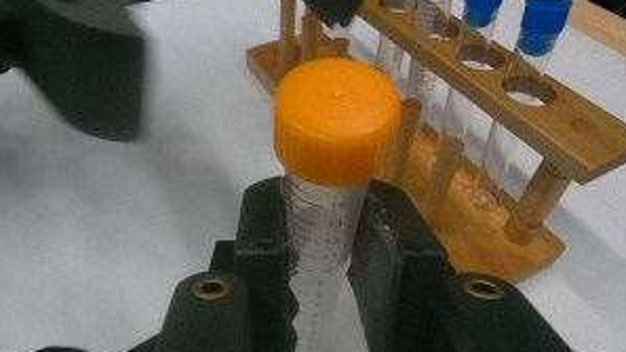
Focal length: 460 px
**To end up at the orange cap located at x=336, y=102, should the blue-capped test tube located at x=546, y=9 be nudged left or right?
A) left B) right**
A)

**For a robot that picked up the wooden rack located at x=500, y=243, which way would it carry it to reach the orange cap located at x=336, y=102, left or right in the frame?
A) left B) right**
A)

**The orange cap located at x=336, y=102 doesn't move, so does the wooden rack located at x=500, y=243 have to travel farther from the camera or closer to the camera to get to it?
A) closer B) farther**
A)

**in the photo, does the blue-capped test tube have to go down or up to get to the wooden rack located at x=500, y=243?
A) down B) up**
A)

